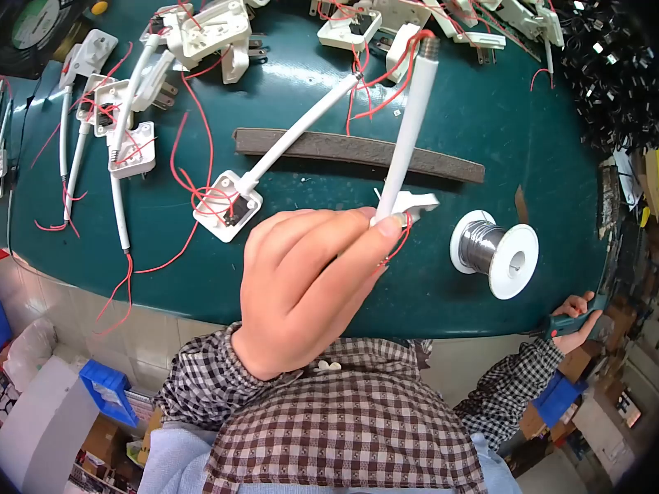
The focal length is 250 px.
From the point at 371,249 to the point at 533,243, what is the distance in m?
0.166

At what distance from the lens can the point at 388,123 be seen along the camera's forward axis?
0.185 meters

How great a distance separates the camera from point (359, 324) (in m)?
0.242

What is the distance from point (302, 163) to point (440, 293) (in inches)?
7.27

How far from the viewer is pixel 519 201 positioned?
8.99 inches

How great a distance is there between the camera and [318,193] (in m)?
0.196

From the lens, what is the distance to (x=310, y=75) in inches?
6.48

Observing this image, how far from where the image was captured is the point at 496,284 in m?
0.173

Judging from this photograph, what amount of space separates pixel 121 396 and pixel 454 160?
187.2 cm

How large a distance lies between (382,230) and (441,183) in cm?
12.1

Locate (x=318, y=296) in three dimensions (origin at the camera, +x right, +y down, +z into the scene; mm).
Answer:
(-5, 24, 120)

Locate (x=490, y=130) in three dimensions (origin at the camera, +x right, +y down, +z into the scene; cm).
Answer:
(16.5, -11.6, 19.9)

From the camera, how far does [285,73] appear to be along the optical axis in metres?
0.164

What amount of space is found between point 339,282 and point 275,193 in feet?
0.342

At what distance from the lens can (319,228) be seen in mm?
131

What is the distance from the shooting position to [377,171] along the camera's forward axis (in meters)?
0.195

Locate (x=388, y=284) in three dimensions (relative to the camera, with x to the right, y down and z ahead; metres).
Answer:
(0.055, 0.034, 0.227)
